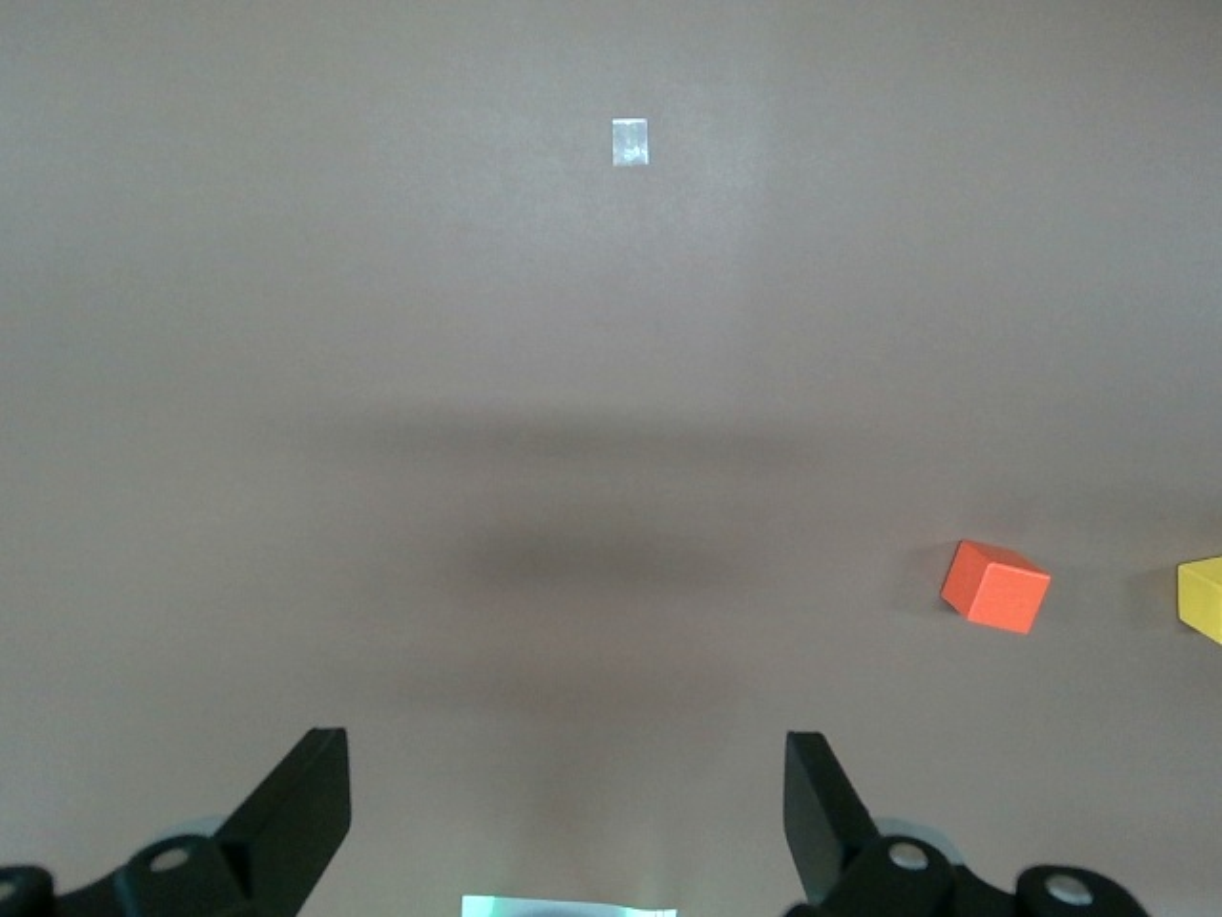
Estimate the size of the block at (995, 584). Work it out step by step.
Physical size ≈ 6.0 cm
Edge pixels: (980, 623), (1010, 550)
Size in pixels = sqrt((1010 - 980)^2 + (623 - 550)^2) = 79 px
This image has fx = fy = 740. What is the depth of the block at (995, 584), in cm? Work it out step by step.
Depth = focal length * physical size / size in pixels = 740 * 6.0 / 79 = 56.2 cm
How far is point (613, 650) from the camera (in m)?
0.605
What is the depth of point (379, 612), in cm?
59.5
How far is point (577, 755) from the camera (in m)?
0.631
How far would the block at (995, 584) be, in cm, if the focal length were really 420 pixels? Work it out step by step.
Depth = focal length * physical size / size in pixels = 420 * 6.0 / 79 = 31.9 cm
